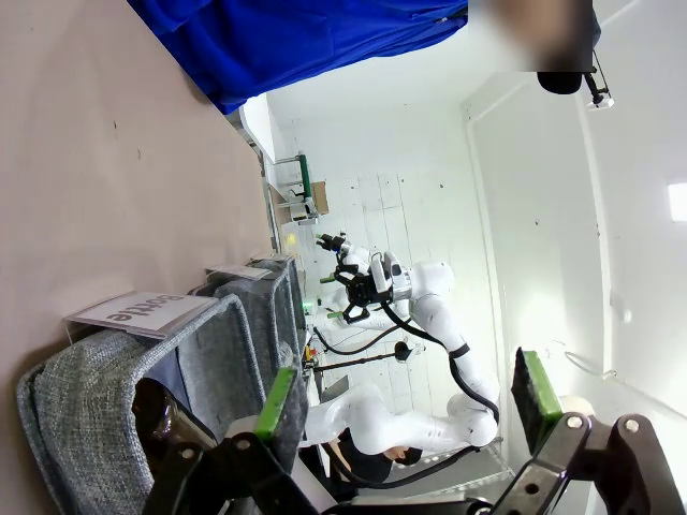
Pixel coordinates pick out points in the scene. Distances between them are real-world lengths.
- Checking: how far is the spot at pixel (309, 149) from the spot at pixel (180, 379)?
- Approx. 3.57 m
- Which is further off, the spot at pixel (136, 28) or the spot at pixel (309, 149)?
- The spot at pixel (309, 149)
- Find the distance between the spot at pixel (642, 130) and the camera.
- Approx. 1.50 m
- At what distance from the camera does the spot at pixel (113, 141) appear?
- Approx. 0.32 m
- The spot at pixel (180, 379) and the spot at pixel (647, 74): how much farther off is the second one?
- Approx. 0.95 m
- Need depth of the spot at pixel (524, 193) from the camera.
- Approx. 2.86 m
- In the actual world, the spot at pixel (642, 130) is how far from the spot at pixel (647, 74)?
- Approx. 0.30 m
